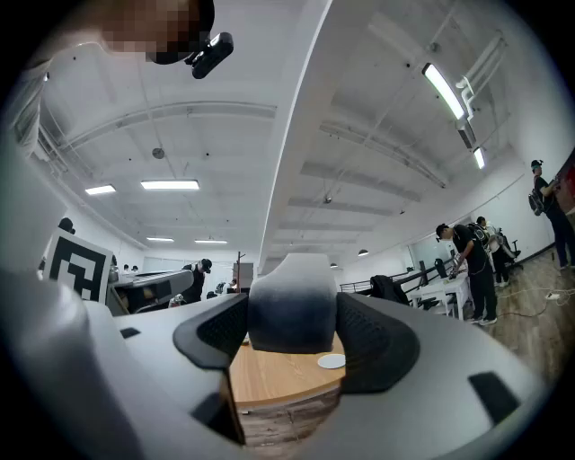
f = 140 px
distance from camera to the spot at pixel x=212, y=207? Use feet. A rough figure will do.
Around 14 ft.
Has the spot at pixel x=197, y=210 got more than 30 ft of space between it and the camera? (yes/no)
No.
What is the depth value of the spot at pixel x=207, y=185? Use feet. A rough figure will do.
Around 11 ft.
How far is the spot at pixel x=321, y=166 from me, looking through this camera? Use feet. A rough figure will do.
Around 10 ft.
